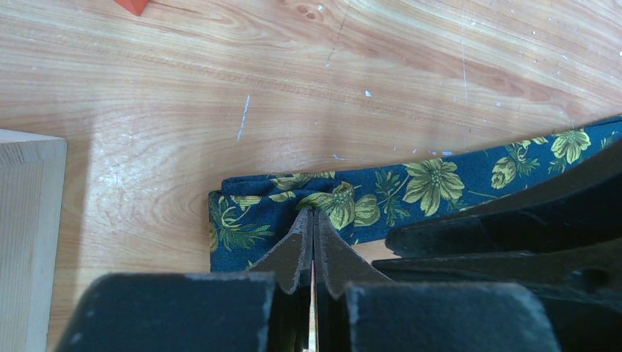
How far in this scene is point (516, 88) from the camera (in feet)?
0.729

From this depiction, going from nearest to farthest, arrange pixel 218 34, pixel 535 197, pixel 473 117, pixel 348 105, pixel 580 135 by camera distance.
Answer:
1. pixel 535 197
2. pixel 218 34
3. pixel 348 105
4. pixel 473 117
5. pixel 580 135

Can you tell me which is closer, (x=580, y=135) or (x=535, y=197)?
(x=535, y=197)

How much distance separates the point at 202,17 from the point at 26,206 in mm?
101

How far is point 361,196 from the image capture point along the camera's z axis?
0.175m

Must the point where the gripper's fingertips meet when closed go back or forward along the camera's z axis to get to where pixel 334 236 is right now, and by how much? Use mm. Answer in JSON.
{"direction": "back", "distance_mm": 42}

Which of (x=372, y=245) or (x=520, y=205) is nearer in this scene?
(x=520, y=205)

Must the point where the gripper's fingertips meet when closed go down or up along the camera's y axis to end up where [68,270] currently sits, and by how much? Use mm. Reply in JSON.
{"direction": "down", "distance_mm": 23}

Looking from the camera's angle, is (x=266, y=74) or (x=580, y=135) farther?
(x=580, y=135)

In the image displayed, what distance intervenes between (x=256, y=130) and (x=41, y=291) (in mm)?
111

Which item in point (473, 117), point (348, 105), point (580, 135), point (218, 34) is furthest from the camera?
point (580, 135)

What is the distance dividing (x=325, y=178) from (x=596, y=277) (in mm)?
112

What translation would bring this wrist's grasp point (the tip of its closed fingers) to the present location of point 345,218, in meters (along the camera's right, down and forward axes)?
(0.016, 0.003, 0.014)

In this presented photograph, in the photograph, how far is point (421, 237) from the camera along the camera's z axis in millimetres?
152

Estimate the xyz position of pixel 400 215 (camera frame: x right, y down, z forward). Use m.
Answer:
(0.049, 0.021, 0.184)

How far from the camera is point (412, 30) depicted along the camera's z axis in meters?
0.184

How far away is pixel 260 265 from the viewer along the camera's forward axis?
0.084m

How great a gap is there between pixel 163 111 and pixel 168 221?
0.051 m

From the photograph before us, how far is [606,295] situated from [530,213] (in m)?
0.047

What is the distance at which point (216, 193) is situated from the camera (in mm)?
149

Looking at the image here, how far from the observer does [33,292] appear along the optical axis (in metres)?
0.118

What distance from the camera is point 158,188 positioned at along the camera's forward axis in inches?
5.77

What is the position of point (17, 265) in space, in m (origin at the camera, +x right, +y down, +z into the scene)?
(-0.098, 0.028, 0.103)

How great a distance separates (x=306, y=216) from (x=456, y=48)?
5.93 inches

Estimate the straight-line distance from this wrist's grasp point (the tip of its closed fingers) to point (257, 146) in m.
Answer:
0.046

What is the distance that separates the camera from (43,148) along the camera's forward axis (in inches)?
4.34

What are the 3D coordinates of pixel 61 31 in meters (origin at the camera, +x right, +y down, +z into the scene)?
(-0.102, -0.059, 0.125)
